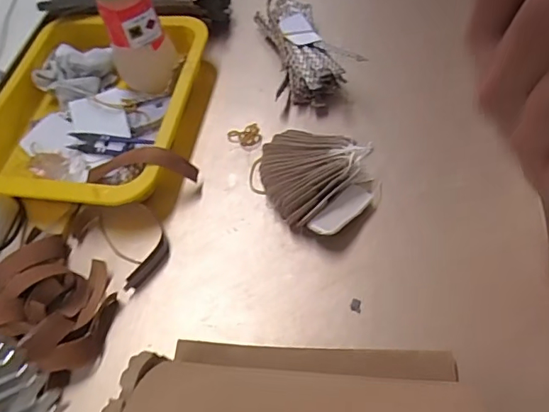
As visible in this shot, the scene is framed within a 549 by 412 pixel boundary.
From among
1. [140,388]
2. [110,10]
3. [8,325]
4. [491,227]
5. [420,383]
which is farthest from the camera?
[110,10]

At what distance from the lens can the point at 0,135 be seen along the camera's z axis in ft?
1.662

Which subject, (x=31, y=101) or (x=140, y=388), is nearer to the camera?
(x=140, y=388)

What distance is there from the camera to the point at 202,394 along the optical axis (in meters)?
0.293

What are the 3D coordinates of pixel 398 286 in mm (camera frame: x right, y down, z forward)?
(102, 66, 401)

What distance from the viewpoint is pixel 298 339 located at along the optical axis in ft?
1.245

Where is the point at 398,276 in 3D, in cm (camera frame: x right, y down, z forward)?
(10.3, 5.8, 40.5)

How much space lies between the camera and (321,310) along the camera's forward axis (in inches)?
15.44

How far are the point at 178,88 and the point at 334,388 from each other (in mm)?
341

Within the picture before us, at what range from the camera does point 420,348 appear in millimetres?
367

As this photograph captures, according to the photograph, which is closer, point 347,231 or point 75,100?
point 347,231

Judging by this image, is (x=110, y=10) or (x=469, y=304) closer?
(x=469, y=304)

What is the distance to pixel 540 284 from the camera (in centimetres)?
38.1

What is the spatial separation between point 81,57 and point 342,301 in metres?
0.389

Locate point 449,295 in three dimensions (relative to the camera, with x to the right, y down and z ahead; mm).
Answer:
(140, 72, 390)

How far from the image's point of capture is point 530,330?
365mm

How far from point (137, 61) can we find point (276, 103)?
0.150 meters

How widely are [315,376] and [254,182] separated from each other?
0.200m

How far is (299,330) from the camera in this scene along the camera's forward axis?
0.385 m

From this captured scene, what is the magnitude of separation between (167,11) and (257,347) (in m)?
0.393

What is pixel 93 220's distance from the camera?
1.529 ft

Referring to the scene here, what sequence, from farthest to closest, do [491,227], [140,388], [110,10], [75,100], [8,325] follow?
1. [75,100]
2. [110,10]
3. [491,227]
4. [8,325]
5. [140,388]

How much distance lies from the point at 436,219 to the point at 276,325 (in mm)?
169
